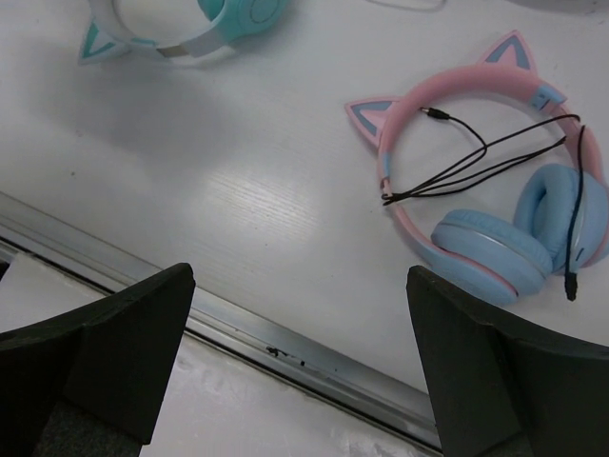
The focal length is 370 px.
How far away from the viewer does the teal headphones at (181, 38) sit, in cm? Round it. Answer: 34 centimeters
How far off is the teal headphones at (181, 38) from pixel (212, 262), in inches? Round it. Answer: 8 inches
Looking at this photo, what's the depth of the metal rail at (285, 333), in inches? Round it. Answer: 13 inches
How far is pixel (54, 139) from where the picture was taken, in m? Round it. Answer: 0.37 meters
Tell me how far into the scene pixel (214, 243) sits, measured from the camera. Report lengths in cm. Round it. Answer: 35 centimeters
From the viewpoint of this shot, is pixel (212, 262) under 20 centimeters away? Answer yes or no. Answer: no
